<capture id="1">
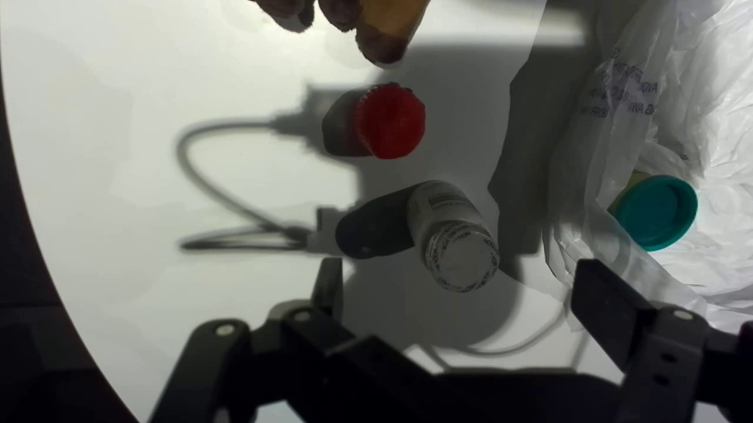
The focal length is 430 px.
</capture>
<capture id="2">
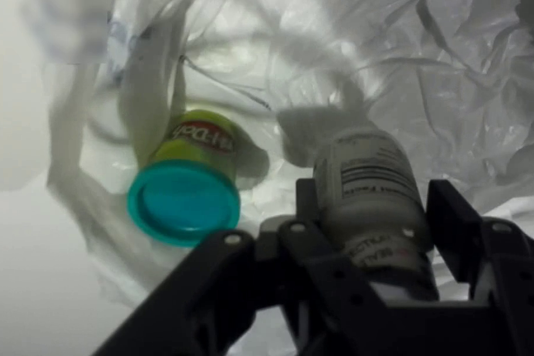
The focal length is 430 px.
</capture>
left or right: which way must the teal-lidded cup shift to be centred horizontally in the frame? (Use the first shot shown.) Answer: left
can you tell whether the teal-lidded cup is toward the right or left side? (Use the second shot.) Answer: left
